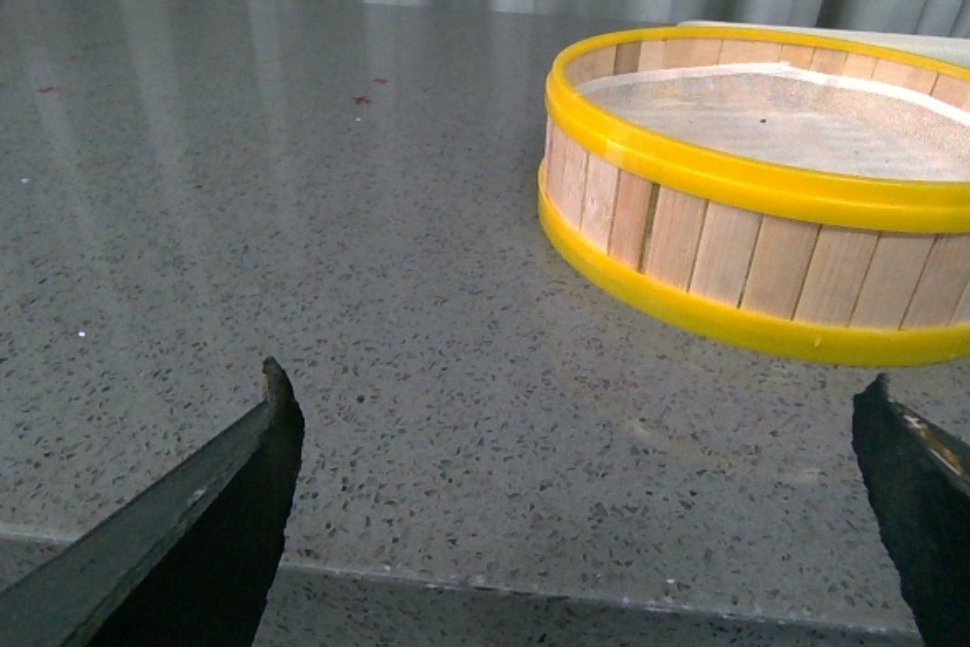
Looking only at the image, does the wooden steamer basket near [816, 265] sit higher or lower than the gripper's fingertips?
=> Higher.
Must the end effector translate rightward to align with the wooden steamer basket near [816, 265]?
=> Yep.
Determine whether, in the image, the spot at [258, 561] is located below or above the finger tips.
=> Below.
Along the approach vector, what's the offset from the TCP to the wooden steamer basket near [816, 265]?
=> 4.3in.
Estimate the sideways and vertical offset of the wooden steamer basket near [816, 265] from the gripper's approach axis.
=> 3.5in right, then 1.4in down.
